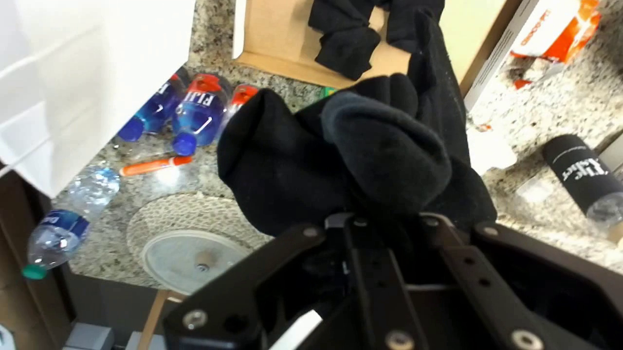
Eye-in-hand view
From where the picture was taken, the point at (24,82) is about 240 millimeters away.
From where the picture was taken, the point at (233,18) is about 554 millimeters away.
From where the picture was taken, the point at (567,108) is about 631 millimeters away.
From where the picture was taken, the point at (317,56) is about 565 millimeters away.
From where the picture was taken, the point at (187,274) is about 798 millimeters away.
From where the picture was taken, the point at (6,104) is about 232 millimeters away.
